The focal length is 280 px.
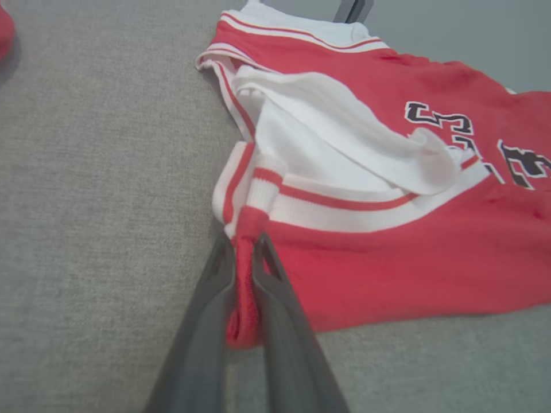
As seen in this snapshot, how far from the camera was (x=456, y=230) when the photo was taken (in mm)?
145

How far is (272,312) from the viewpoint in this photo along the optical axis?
0.233ft

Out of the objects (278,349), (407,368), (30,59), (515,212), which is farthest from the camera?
(515,212)

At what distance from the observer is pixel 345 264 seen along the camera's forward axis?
119 millimetres

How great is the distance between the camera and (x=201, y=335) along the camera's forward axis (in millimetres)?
62

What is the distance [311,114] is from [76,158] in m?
0.109

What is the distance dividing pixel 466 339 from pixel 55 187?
0.609 feet

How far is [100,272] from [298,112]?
11.1cm

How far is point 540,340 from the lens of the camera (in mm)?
140

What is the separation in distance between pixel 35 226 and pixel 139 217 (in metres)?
0.036

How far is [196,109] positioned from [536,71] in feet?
3.227

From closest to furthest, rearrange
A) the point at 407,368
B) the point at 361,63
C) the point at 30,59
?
the point at 407,368 → the point at 30,59 → the point at 361,63

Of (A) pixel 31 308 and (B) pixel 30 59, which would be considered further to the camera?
(B) pixel 30 59

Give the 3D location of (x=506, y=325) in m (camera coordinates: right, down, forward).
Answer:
(0.111, 0.057, 0.139)

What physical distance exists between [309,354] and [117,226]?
83mm

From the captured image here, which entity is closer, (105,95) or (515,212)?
(105,95)

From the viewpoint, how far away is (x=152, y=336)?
0.287ft

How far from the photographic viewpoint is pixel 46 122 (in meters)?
0.116

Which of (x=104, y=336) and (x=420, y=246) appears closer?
(x=104, y=336)

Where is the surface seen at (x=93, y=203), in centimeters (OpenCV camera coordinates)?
(-7.1, -0.1, 10.4)

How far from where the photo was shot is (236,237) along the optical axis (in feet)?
0.318

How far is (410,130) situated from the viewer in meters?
0.196

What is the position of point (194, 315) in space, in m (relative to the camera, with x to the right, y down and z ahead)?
(-0.020, 0.027, 0.066)
